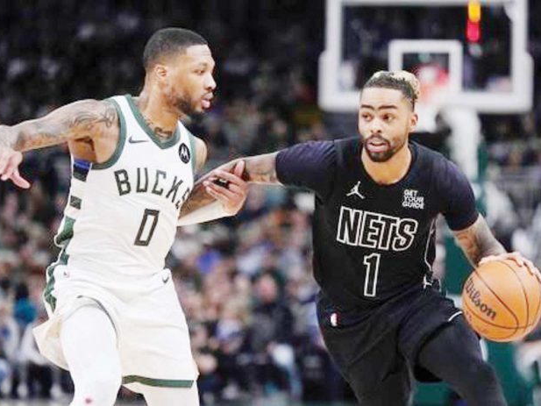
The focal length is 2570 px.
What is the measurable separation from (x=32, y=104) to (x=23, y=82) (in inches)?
62.3

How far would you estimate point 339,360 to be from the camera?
13.3 meters

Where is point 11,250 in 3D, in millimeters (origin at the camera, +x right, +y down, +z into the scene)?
(-3275, 599, 32527)

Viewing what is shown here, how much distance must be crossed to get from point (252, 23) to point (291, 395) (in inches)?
787

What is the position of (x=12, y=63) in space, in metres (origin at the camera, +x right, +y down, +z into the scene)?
(-4.39, -2.37, 43.74)

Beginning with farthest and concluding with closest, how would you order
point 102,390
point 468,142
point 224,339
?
1. point 224,339
2. point 468,142
3. point 102,390

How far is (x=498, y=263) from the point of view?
12298 mm

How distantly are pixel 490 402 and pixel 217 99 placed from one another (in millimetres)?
31337

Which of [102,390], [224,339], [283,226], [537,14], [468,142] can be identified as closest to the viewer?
[102,390]

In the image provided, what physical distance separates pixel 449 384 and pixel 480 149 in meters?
11.2

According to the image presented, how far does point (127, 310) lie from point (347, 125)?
2764 cm

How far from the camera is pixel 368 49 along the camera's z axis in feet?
84.0

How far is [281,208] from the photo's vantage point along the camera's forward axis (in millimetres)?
34188

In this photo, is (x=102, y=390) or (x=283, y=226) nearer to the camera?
(x=102, y=390)

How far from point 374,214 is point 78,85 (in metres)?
29.9

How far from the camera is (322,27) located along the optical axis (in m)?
46.6

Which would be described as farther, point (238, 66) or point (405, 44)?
point (238, 66)

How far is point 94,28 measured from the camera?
4593 centimetres

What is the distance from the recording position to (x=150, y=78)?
12882 mm

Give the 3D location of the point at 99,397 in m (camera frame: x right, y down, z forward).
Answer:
(-0.75, 0.85, 11.22)

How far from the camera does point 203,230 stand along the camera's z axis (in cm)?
3456

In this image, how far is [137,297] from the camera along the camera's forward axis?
12.2 meters
